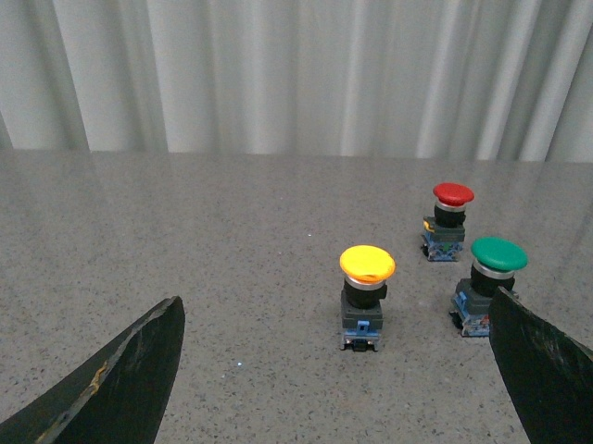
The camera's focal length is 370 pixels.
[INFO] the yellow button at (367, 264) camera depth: 26 cm
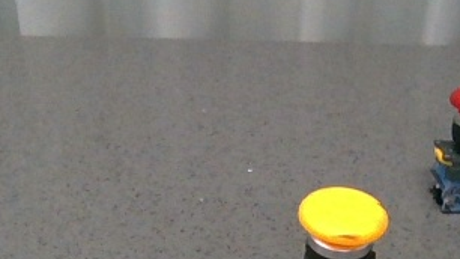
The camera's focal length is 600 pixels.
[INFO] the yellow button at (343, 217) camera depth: 26 cm
